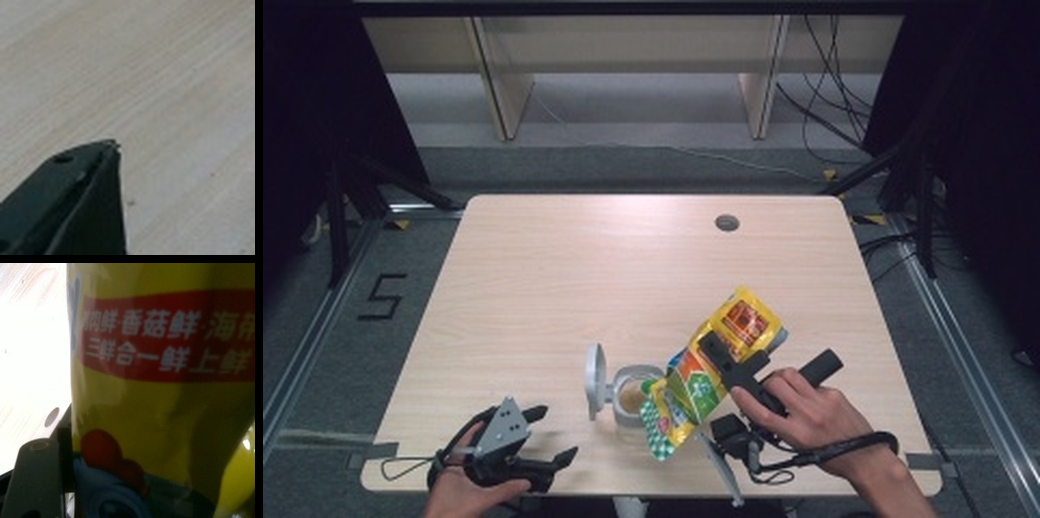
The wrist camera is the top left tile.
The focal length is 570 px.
Estimate depth: the spot at pixel (195,227).
A: 285 mm B: 72 mm C: 143 mm
-> C
From the camera, how far is the spot at pixel (14,38)?
A: 198 mm B: 405 mm C: 283 mm
-> A
Between the spot at pixel (22,3) and the spot at pixel (169,109), which is further from where the shot was taken?
A: the spot at pixel (169,109) B: the spot at pixel (22,3)
-> B
From the spot at pixel (227,145), how far is the spot at pixel (195,227)?
A: 12 mm B: 26 mm C: 54 mm D: 6 mm
-> B
Estimate how far from the lens the spot at pixel (227,145) is.
A: 156 mm B: 494 mm C: 879 mm D: 277 mm
-> A
What's the spatial distance between the spot at pixel (169,109) and the spot at pixel (14,38)?
A: 6 mm B: 60 mm C: 28 mm D: 13 mm
-> B
Camera-to-spot at pixel (227,161) range?
A: 72 mm B: 153 mm C: 34 mm
-> B
what is distance between the spot at pixel (22,3) and the spot at pixel (227,161)
A: 96 mm B: 144 mm
-> A
